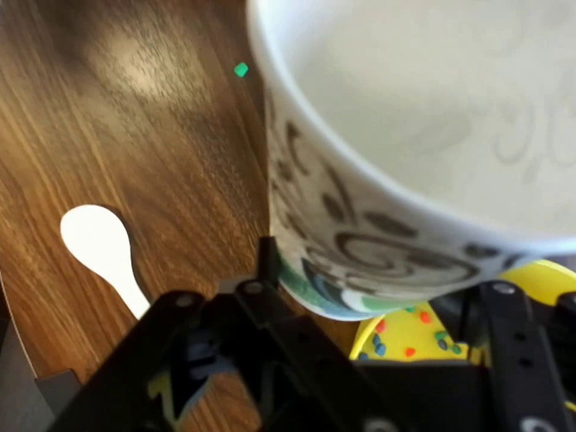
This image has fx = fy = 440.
I need the actual distance from pixel (155, 146) to pixel (68, 308), not the on-screen one.
0.127 meters
camera to pixel (155, 146) distance pls
0.273 meters
is pixel (141, 51) closer than 0.4 meters to the camera
Yes
Work out how far pixel (111, 44) is from the camera's viewpoint.
0.254 meters
Need to know the nearer one: pixel (503, 306) or pixel (15, 343).
Pixel (503, 306)
how far between pixel (186, 216) and pixel (503, 306)
0.211 meters
How far off is pixel (186, 216) from whoever took this picture?
0.287 meters
